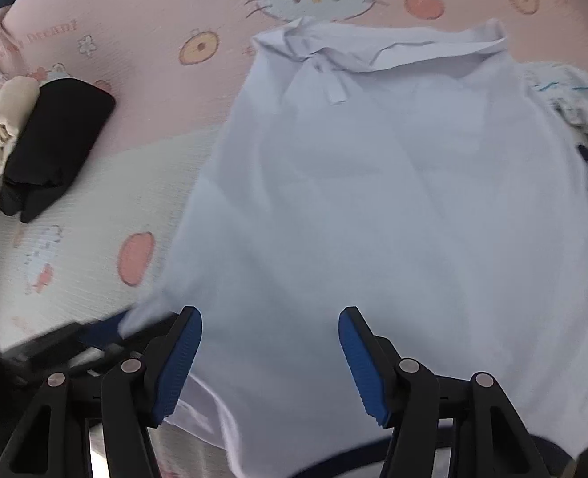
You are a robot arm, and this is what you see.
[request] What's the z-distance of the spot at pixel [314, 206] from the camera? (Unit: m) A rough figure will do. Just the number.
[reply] 0.18
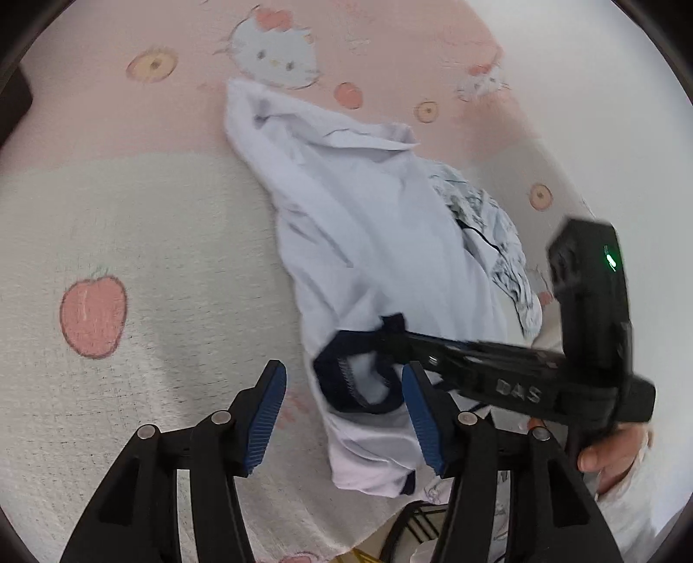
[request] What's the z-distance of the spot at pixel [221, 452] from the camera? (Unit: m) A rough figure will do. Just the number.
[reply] 0.06
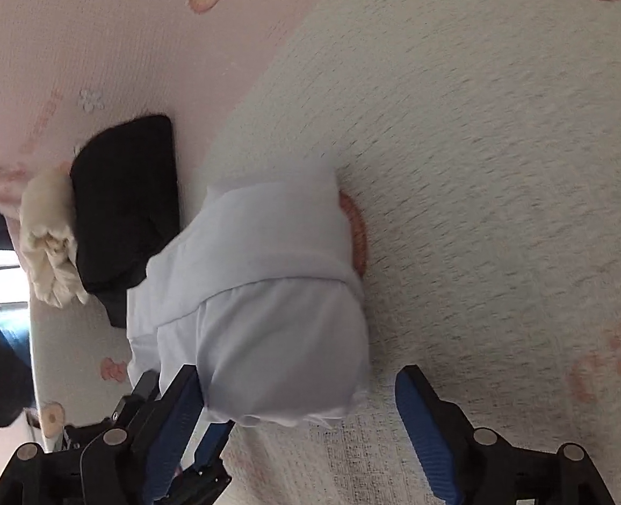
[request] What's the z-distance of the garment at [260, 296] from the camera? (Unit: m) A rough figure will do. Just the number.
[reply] 0.11
